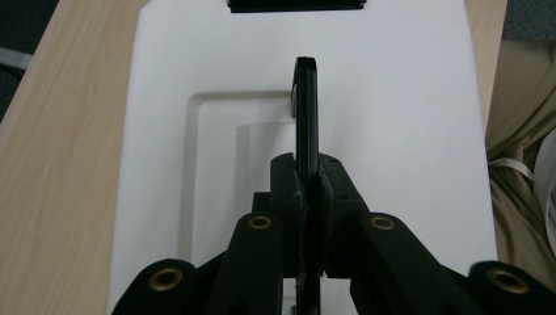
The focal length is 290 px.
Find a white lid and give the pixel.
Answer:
(400, 131)

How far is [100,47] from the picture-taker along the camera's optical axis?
0.397 m

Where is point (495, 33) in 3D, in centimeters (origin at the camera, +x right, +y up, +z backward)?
(26.5, 15.2, -34.5)

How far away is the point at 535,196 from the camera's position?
0.389m

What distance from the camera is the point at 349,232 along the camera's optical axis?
0.077 meters

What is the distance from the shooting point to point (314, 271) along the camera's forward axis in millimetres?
85

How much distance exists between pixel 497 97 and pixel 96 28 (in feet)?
1.949

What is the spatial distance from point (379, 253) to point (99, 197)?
1.247 feet

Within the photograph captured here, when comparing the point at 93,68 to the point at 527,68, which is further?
the point at 527,68

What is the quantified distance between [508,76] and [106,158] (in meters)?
0.575

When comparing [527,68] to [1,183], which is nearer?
[1,183]

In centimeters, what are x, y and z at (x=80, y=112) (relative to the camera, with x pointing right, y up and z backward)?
(-26.5, 6.1, -37.9)

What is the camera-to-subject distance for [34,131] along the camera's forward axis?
1.247ft

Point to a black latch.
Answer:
[295,4]

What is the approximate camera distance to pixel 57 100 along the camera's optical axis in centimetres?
38.6

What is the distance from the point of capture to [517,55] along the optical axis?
42.7 centimetres

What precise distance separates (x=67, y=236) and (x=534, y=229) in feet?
1.987

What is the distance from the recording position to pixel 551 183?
37.4cm

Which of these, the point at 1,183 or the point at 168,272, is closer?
the point at 168,272
